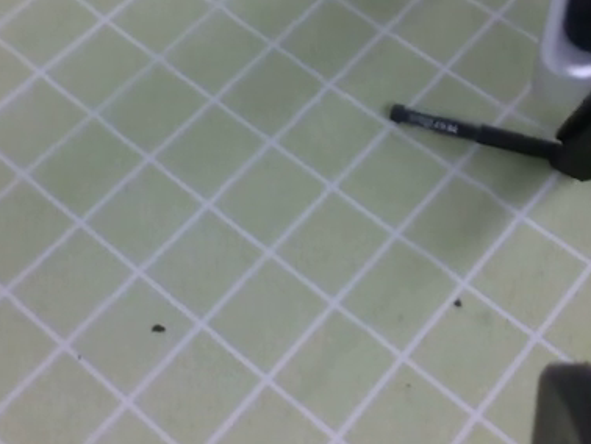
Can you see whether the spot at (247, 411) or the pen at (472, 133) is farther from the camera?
the pen at (472, 133)
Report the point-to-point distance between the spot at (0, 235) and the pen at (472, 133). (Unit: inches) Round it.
around 9 inches
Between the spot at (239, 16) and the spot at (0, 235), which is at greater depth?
the spot at (239, 16)
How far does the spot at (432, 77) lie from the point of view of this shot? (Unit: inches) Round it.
around 20 inches
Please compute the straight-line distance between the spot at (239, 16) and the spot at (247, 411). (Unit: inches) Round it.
around 9 inches
